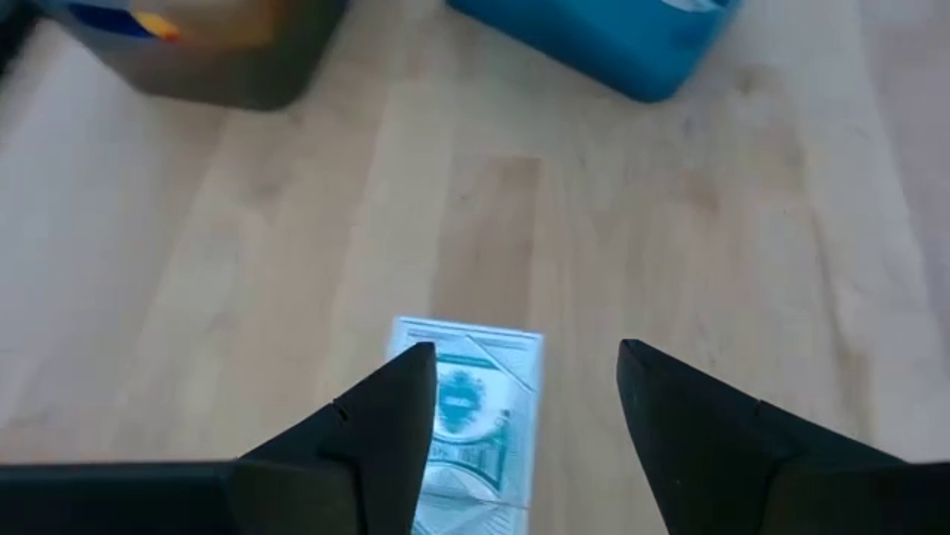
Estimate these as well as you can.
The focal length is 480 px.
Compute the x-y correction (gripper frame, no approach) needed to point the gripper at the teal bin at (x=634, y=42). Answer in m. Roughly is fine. You'd move 0.07m to the right and 0.08m up.
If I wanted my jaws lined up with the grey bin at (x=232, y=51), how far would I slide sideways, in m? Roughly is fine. That's 0.14m to the left.
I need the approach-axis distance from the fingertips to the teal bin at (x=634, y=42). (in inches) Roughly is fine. Estimated 7in.
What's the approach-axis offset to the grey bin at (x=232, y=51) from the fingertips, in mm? 170mm or so.
